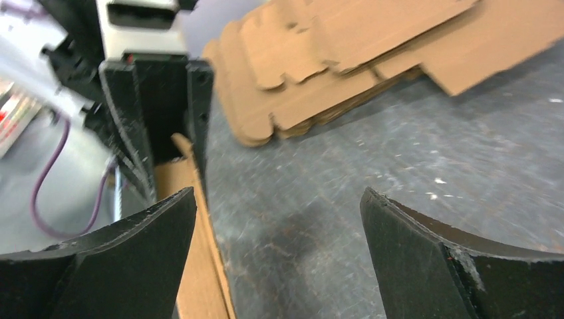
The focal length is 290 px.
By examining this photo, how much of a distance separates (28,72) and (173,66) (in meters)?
0.28

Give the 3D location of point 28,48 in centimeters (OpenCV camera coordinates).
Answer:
(-28.0, -12.5, 31.7)

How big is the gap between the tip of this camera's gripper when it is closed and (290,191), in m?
0.28

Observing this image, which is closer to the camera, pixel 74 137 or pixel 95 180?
pixel 95 180

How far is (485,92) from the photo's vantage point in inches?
16.93

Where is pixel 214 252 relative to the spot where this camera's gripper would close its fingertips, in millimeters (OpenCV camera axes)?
(-46, 50, 59)

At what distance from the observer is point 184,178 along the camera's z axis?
0.759 feet

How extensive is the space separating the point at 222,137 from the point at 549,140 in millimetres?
479

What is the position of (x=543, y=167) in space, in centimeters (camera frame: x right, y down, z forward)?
(32.5, 0.9, 35.3)

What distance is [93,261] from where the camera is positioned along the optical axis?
6.7 cm

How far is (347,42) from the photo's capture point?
1.595ft

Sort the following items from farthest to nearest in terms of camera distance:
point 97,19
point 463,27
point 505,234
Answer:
point 463,27 → point 505,234 → point 97,19

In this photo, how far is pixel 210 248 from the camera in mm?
209

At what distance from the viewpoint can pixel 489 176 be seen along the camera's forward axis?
1.196 feet

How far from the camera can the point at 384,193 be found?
15.33 inches

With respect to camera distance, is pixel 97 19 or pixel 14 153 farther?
pixel 14 153

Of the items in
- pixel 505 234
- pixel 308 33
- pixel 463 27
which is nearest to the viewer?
pixel 505 234

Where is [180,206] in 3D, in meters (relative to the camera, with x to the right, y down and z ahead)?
(-0.043, 0.020, 0.124)

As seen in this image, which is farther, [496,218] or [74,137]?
[74,137]

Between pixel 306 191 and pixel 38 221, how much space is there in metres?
0.51

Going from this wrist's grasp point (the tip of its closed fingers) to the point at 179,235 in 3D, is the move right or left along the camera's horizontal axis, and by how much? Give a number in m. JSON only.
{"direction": "left", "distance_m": 0.042}

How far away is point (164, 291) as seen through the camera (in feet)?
0.35

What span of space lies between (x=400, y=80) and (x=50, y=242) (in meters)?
0.66

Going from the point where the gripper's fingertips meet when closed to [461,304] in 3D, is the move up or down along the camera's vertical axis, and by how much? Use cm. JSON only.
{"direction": "down", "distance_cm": 1.7}

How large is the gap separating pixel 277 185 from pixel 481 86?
1.140ft

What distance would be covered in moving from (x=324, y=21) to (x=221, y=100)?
0.25m

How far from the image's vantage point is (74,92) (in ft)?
1.08
